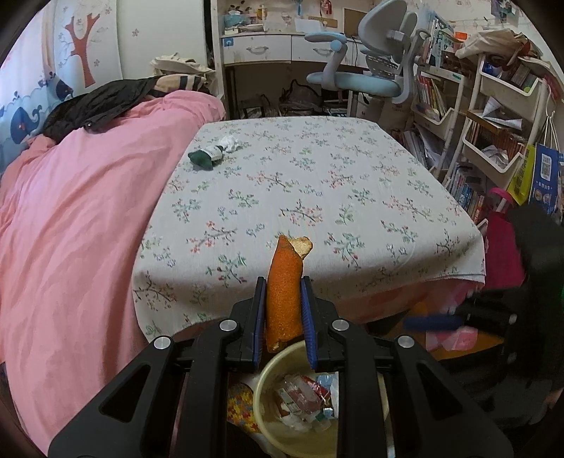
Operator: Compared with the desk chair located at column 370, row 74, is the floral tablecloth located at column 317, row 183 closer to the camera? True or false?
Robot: True.
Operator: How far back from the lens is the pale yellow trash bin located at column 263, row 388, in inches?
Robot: 10.4 inches.
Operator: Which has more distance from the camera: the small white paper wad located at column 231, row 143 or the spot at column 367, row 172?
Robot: The small white paper wad located at column 231, row 143.
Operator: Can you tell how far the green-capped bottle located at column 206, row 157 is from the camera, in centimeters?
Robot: 34.4 centimeters.
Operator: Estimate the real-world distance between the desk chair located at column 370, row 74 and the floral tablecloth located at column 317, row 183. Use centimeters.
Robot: 73.2 centimeters.
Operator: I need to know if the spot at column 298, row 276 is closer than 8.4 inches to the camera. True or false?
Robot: True.
